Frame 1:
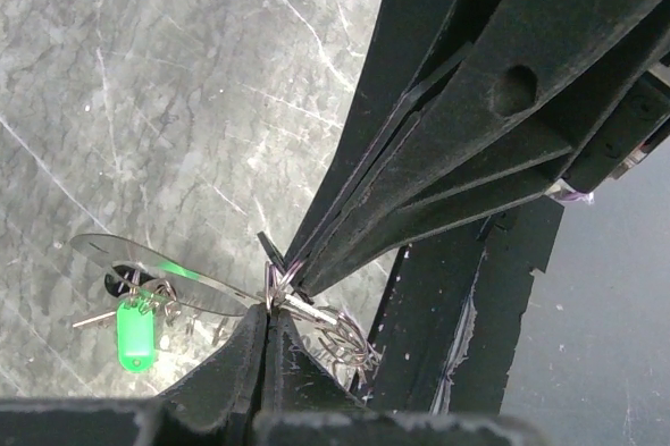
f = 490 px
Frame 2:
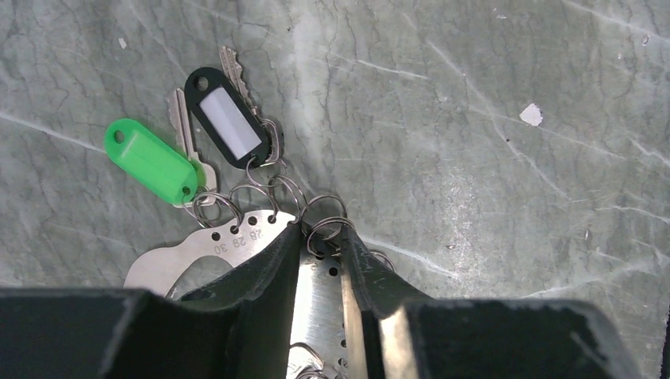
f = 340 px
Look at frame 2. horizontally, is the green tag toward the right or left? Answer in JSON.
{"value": "left"}

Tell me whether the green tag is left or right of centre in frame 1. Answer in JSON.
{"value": "left"}

